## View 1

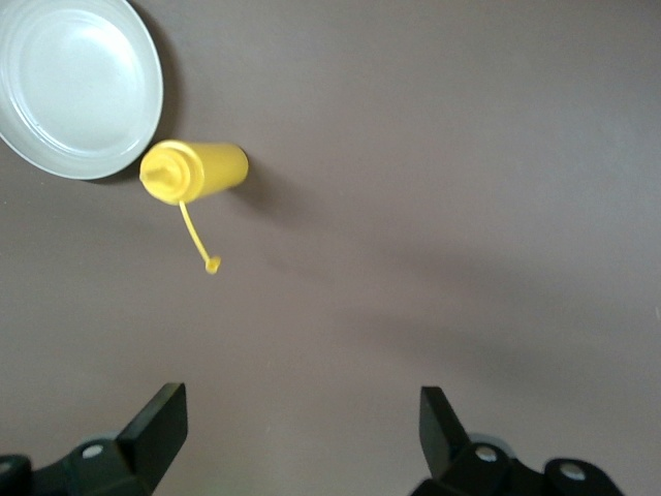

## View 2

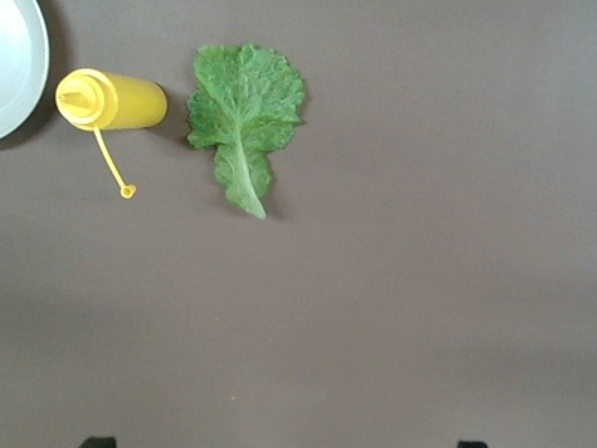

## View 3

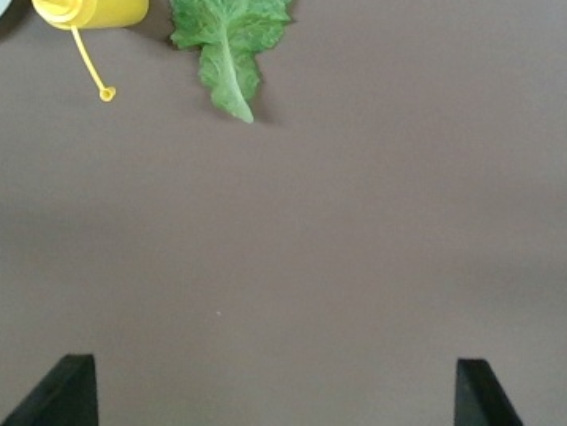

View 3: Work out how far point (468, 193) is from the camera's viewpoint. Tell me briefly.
Point (468, 193) has a depth from the camera of 611 millimeters.
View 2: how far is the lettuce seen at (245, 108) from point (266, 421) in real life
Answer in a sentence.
As the crow flies, point (266, 421) to the lettuce seen at (245, 108) is 353 millimeters.
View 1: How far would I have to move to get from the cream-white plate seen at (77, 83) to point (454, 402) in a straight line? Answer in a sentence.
The 3D distance between the cream-white plate seen at (77, 83) and point (454, 402) comes to 563 millimeters.
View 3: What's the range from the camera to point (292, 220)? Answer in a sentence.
From where the picture was taken, point (292, 220) is about 640 millimeters away.
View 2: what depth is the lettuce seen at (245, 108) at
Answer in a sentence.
The lettuce seen at (245, 108) has a depth from the camera of 576 millimeters.
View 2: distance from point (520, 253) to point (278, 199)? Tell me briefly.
Between point (520, 253) and point (278, 199), the distance is 262 millimeters.
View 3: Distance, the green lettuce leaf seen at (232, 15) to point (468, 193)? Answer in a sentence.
The actual distance between the green lettuce leaf seen at (232, 15) and point (468, 193) is close to 291 millimeters.
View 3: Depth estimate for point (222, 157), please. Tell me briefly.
Point (222, 157) lies at roughly 626 millimeters from the camera.
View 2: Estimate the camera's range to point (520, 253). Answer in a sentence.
Seen from the camera, point (520, 253) lies at a depth of 598 millimeters.
